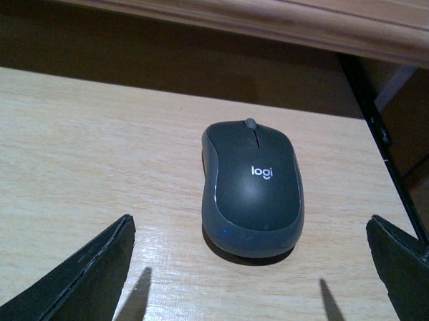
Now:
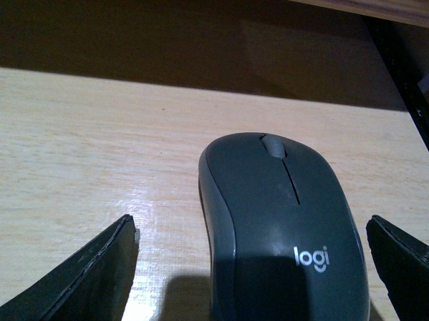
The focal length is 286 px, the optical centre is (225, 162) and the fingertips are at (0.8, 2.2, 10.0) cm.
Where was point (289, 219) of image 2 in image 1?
[251, 154]
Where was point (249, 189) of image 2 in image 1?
[229, 142]
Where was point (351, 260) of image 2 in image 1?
[289, 178]
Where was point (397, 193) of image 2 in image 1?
[347, 170]
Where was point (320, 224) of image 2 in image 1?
[270, 160]
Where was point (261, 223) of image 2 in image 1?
[234, 157]
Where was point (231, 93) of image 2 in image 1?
[230, 101]
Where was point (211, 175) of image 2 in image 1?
[209, 137]
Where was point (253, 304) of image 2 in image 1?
[225, 197]
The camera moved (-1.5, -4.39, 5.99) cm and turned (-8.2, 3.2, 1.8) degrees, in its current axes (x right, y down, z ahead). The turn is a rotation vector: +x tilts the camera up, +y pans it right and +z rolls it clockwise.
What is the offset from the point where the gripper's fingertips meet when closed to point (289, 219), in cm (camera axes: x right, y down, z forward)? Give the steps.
Match in image 1: (251, 154)
Lens distortion: small
Corrected for the turn = (251, 154) rotated by (8.2, -3.2, -1.8) degrees = (234, 112)
Shift in y = 112 − 219 = -107 px
Pixels from centre = 112 − 162 = -50 px
Depth = (focal length × move down − pixels from centre × move ahead) / shift = (286 × (-4.39) − (-50) × 5.99) / (-107) = (-1255.54 − (-299.5)) / (-107) = -956.04 / (-107) = 8.9 cm
Right of the camera = (x − centre x) × depth / focal length = (289 − 225) × 8.9 / 286 = 2.0 cm
Down from the camera = (y − centre y) × depth / focal length = (219 − 162) × 8.9 / 286 = 1.8 cm
Offset = (right, down, depth) − fingertips = (2.0, 1.8, 8.9) − (0.8, 2.2, 10.0) = (1.2, -0.4, -1.1) cm
Between the fingers? yes
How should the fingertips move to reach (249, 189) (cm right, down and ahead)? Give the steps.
Match in image 1: (229, 142)
Lens distortion: small
Corrected for the turn = (229, 142) rotated by (8.2, -3.2, -1.8) degrees = (212, 100)
Shift in y = 100 − 189 = -89 px
Pixels from centre = 100 − 162 = -62 px
Depth = (focal length × move down − pixels from centre × move ahead) / shift = (286 × (-4.39) − (-62) × 5.99) / (-89) = (-1255.54 − (-371.38)) / (-89) = -884.16 / (-89) = 9.9 cm
Right of the camera = (x − centre x) × depth / focal length = (249 − 225) × 9.9 / 286 = 0.8 cm
Down from the camera = (y − centre y) × depth / focal length = (189 − 162) × 9.9 / 286 = 0.9 cm
Offset = (right, down, depth) − fingertips = (0.8, 0.9, 9.9) − (0.8, 2.2, 10.0) = (0.0, -1.3, -0.1) cm
Between the fingers? maybe
